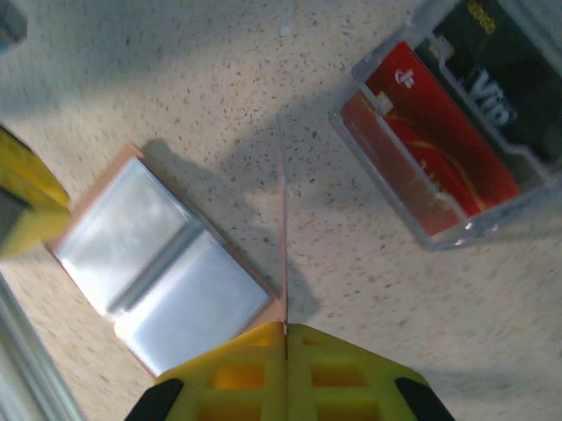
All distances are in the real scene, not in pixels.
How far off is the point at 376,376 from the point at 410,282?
0.155 meters

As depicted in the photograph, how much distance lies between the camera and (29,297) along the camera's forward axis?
0.261 m

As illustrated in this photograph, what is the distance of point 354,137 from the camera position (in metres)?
0.210

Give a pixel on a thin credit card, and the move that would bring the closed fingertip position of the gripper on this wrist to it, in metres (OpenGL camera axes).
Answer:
[283,228], offset (-0.001, 0.025, -0.129)

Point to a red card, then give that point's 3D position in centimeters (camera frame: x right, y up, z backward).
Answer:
(429, 140), at (7.4, 3.7, -17.2)

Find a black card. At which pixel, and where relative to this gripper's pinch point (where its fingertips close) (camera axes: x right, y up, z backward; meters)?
(500, 70), offset (0.095, 0.098, -0.058)

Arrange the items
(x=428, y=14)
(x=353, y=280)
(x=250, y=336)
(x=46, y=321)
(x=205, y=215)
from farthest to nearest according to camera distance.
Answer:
(x=46, y=321), (x=205, y=215), (x=353, y=280), (x=428, y=14), (x=250, y=336)

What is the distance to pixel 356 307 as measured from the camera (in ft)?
0.696

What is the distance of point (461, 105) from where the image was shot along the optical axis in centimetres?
16.0

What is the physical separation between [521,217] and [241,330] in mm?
179

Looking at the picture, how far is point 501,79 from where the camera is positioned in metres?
0.151

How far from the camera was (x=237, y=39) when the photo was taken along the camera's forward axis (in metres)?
0.231

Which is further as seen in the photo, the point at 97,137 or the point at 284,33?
the point at 97,137

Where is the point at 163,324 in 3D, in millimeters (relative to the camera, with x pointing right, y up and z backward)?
(-78, -72, -225)

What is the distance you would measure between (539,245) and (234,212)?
18.2 cm

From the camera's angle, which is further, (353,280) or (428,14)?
(353,280)

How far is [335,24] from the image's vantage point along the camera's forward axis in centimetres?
21.8

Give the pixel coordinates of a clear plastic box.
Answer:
(386,188)

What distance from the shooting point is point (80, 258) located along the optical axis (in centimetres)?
23.9

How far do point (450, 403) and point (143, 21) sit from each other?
12.74 inches

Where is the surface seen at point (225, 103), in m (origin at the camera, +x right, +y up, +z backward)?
(-0.039, 0.074, -0.232)
